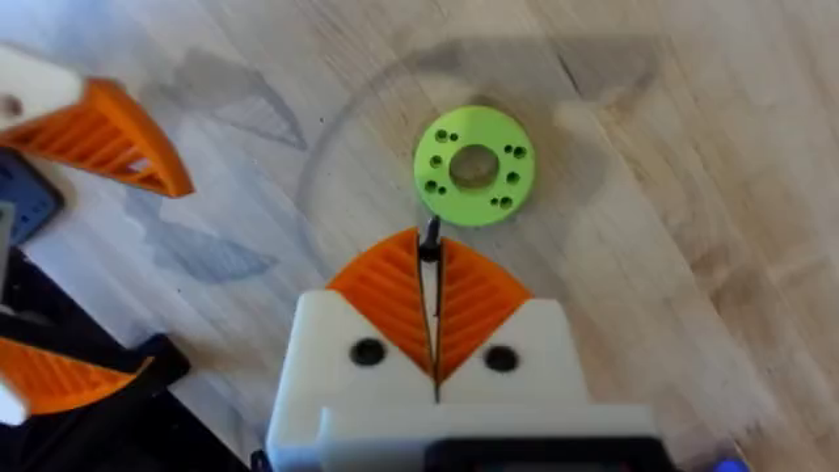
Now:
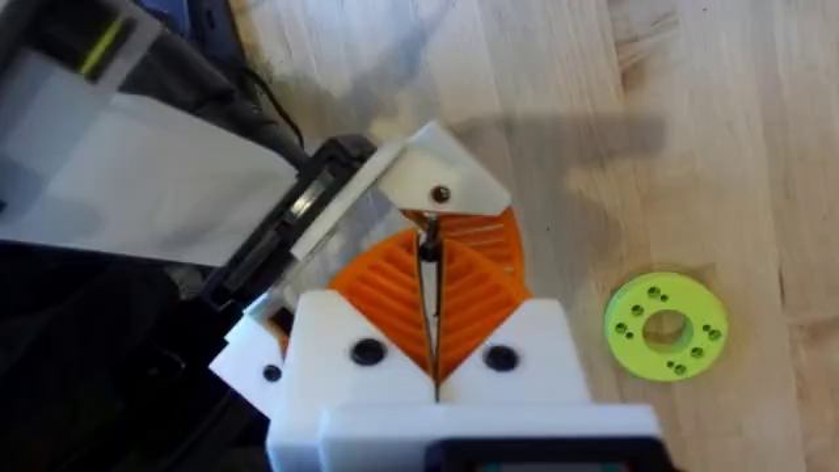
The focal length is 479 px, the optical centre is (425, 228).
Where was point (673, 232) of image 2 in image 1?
[439, 67]
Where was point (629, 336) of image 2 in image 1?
[442, 190]
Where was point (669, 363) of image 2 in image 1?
[493, 199]
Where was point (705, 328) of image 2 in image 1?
[511, 150]
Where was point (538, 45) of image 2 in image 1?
out of view
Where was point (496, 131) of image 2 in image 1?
[220, 41]
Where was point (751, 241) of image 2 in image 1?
[518, 41]
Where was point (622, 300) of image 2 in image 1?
[418, 158]
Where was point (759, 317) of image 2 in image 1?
[564, 117]
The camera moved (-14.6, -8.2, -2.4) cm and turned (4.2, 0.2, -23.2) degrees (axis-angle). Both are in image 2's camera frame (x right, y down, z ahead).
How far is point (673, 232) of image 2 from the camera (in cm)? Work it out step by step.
Match in image 1: (439, 67)
Lens distortion: small
Without the rotation = (439, 67) rotated by (-4.2, -0.2, 23.2) degrees = (491, 122)
Shift in x = 491 − 673 = -182 px
Pixels from centre = 491 − 425 = 66 px
Depth = (focal length × move right − pixels from centre × move ahead) ÷ shift = (479 × (-14.6) − 66 × (-2.4)) ÷ (-182) = (-6993.4 − (-158.4)) ÷ (-182) = -6835 ÷ (-182) = 37.6 cm
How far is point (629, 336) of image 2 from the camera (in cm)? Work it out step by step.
Match in image 1: (442, 190)
Lens distortion: small
Without the rotation = (442, 190) rotated by (-4.2, -0.2, 23.2) degrees = (447, 234)
Shift in x = 447 − 629 = -182 px
Pixels from centre = 447 − 425 = 22 px
Depth = (focal length × move right − pixels from centre × move ahead) ÷ shift = (479 × (-14.6) − 22 × (-2.4)) ÷ (-182) = (-6993.4 − (-52.8)) ÷ (-182) = -6940.6 ÷ (-182) = 38.1 cm
